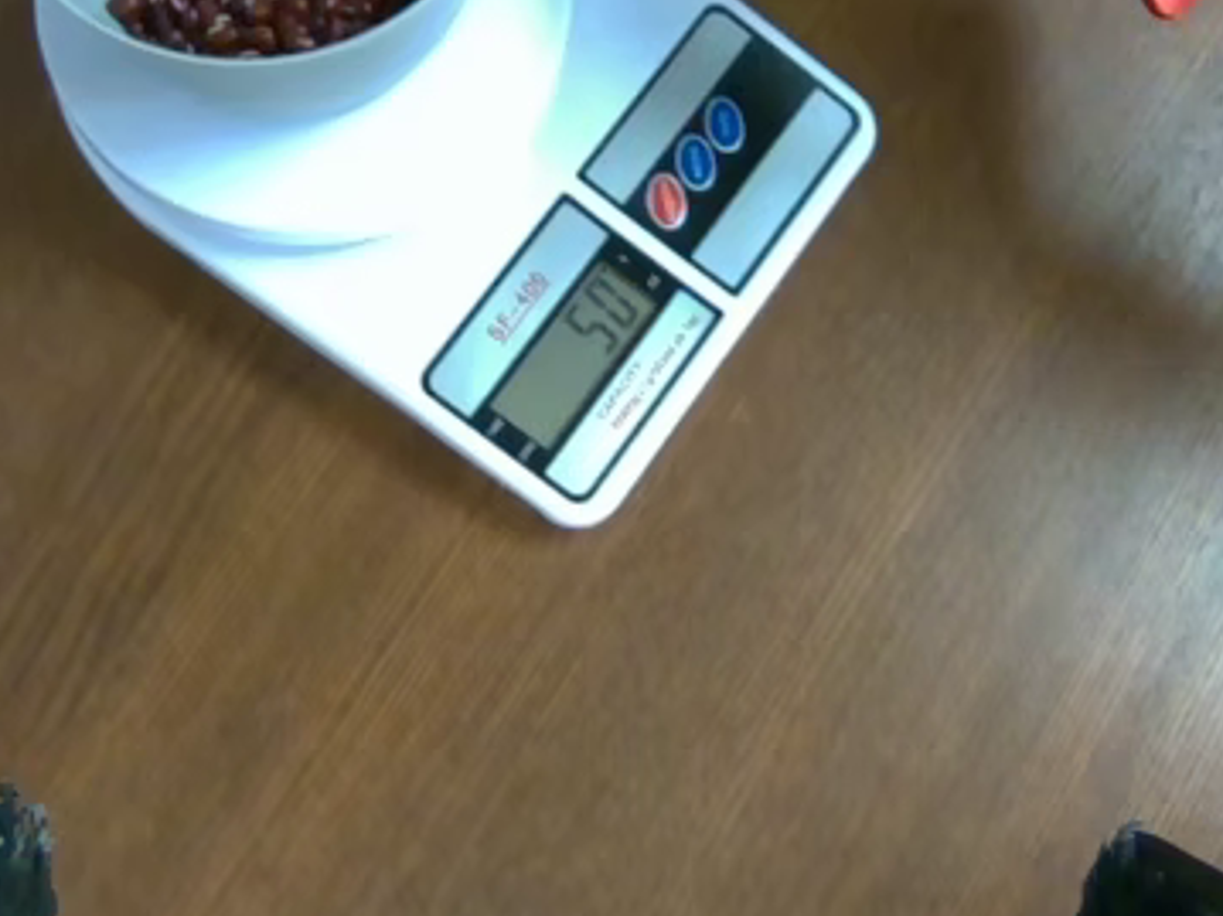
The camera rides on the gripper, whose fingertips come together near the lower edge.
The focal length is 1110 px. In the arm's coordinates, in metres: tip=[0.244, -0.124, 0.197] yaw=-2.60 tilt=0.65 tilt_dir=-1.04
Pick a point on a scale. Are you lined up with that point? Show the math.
Scale: at (519, 236)
Where the gripper would land if lowered vertically: (572, 764)
Offset right in the image ≈ -0.017 m
Offset up in the image ≈ 0.141 m
Image right, in the arm's axes = (cos(yaw), sin(yaw)) = (cos(-2.60), sin(-2.60)) = (-0.857, -0.516)
Image up, in the arm's axes = (-sin(yaw), cos(yaw)) = (0.516, -0.857)
Move = offset right × image right + offset up × image up = -0.017 × (-0.857, -0.516) + 0.141 × (0.516, -0.857) = (0.087, -0.112) m
New position = tip + move = (0.244, -0.124) + (0.087, -0.112) = (0.331, -0.236) m
Distance to move = √(0.087² + (-0.112)²) = 0.142 m
Lined up (within 0.02 m)? 0.142 ≥ 0.02, so no
